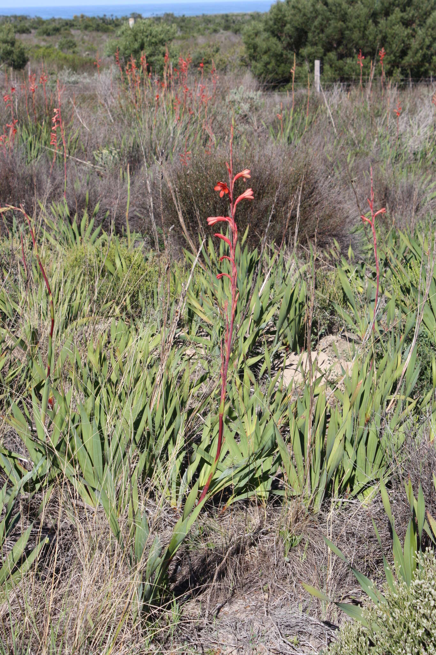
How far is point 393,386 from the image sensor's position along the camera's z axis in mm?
2211

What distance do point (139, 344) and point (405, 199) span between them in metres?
3.30

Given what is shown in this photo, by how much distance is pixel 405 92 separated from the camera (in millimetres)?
8664

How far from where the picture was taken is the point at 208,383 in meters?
2.19

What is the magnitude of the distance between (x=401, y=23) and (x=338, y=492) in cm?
1455

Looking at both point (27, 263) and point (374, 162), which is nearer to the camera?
point (27, 263)

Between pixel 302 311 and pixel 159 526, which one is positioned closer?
pixel 159 526

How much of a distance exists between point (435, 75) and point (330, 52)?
2714 millimetres

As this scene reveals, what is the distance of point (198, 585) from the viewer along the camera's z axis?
5.19ft

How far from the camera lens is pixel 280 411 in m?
1.96

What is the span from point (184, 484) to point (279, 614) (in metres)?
0.48

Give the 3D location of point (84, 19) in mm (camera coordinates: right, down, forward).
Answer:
(-12562, -28858, 48875)

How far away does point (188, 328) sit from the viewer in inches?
110

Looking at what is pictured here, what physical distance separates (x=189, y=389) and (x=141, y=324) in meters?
0.41

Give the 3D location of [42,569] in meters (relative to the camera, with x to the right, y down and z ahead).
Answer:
(-0.52, 0.72, 1.55)

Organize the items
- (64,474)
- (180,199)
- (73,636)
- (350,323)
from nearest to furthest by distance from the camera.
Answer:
(73,636) < (64,474) < (350,323) < (180,199)

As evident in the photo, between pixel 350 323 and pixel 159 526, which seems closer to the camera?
pixel 159 526

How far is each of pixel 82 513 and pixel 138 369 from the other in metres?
0.59

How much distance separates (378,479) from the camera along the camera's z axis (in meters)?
1.85

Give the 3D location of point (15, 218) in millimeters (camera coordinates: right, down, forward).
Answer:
(-1481, -796, 3809)

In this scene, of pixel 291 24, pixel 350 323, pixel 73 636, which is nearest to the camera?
pixel 73 636

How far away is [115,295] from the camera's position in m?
3.00

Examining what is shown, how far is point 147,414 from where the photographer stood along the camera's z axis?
5.90ft
